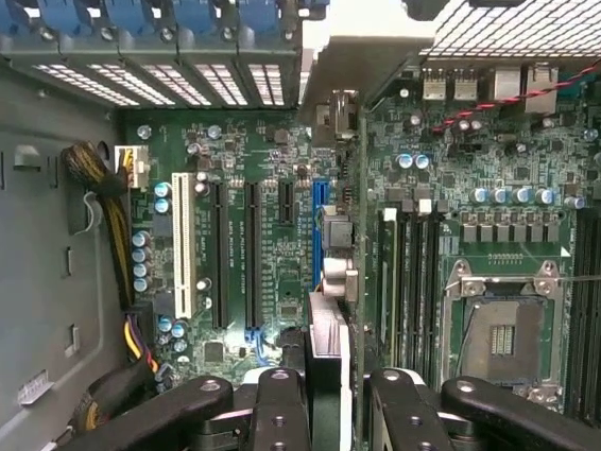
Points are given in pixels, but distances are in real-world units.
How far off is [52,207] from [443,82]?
21.0 centimetres

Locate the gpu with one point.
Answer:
(330, 279)

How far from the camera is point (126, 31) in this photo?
0.14m

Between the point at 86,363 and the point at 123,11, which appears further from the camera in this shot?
the point at 86,363

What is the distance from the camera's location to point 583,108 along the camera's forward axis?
0.823 feet

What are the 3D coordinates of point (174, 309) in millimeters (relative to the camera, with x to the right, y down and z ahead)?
(-77, 51, 255)

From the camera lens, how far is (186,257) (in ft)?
0.80

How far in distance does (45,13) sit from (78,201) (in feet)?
0.33

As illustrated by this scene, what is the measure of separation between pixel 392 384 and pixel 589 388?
237 mm

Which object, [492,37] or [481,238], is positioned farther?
[481,238]

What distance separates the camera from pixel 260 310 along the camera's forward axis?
258 mm

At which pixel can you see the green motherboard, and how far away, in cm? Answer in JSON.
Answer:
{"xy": [252, 227], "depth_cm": 24.5}

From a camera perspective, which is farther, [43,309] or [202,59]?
[43,309]

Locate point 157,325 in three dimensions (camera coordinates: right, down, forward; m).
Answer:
(-0.088, 0.061, 0.257)

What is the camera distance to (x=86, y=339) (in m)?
0.22

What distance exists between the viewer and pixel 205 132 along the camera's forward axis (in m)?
0.25

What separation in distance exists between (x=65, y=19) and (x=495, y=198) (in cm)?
22.9

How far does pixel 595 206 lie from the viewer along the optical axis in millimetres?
245

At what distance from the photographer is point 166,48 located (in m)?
0.14
